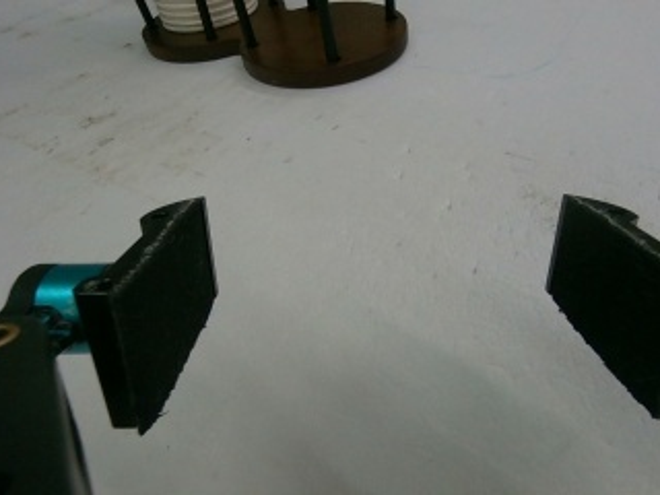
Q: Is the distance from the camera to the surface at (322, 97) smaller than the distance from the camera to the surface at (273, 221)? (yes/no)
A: no
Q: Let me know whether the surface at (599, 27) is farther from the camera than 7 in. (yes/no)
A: yes
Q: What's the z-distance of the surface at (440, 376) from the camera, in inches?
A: Depth: 5.0 in.
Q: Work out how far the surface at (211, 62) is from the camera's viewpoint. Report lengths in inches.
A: Looks like 11.9 in.
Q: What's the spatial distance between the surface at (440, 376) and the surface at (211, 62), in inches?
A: The distance is about 10.3 in.
